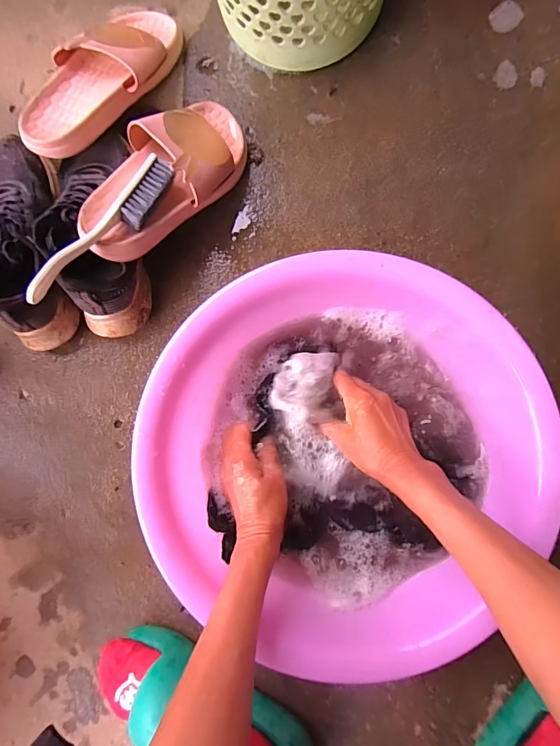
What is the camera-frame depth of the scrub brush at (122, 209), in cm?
41.1
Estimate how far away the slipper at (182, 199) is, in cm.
46.2
